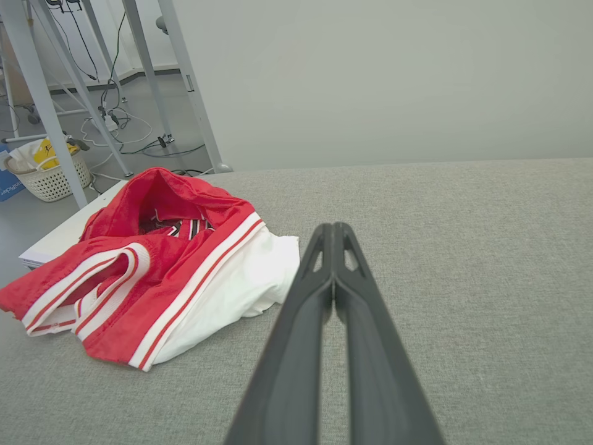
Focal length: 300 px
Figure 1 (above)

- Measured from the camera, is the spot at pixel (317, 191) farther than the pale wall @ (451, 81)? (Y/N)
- N
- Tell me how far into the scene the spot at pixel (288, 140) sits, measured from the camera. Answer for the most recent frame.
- about 70.0 centimetres
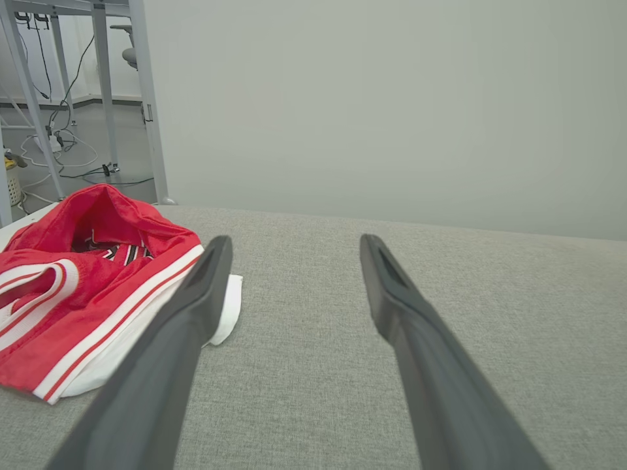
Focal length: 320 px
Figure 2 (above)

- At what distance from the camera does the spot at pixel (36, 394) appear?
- about 19.2 centimetres
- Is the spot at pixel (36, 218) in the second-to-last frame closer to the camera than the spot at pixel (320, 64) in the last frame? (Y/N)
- N
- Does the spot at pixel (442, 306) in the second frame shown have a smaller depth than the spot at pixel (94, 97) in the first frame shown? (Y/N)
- Y
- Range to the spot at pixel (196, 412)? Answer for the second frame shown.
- about 20.8 centimetres
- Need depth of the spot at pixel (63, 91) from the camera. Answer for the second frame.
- about 219.2 centimetres
